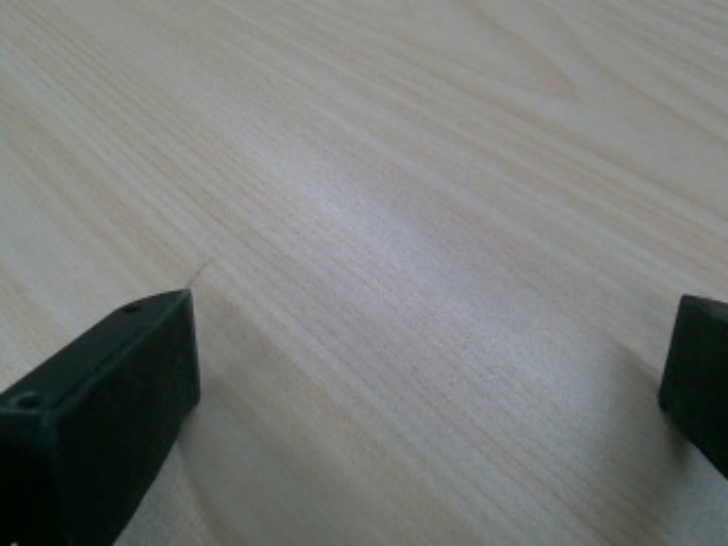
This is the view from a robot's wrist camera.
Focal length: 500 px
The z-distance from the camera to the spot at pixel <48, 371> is 6.1 centimetres.
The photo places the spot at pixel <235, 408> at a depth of 9.9 centimetres.
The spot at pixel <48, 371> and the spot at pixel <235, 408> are 4.2 centimetres apart.
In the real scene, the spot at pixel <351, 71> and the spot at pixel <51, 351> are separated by 10.3 centimetres, point to point.
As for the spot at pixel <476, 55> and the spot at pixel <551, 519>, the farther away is the spot at pixel <476, 55>.
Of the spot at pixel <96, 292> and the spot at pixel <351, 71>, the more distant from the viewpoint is the spot at pixel <351, 71>.
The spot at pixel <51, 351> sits 10.5 centimetres from the camera.
